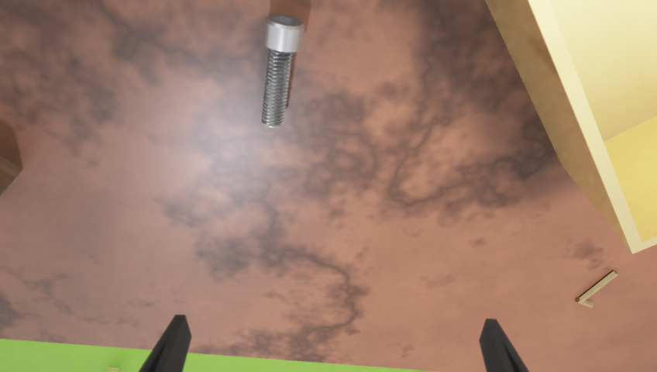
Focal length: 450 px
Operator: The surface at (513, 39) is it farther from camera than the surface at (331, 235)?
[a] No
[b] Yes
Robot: [a]
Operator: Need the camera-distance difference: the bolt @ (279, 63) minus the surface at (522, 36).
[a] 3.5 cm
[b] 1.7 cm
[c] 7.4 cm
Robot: [a]
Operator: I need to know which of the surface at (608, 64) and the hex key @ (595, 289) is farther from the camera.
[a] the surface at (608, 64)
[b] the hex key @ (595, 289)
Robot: [b]
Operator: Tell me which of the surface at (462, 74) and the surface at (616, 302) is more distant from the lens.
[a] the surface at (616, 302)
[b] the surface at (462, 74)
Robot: [a]
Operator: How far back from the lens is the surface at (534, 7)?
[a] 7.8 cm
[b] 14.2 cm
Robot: [b]
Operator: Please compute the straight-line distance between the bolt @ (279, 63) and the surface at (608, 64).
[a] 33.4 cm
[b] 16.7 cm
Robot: [b]
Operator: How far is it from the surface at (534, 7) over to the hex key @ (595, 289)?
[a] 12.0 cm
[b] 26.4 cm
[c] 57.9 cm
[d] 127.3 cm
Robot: [b]
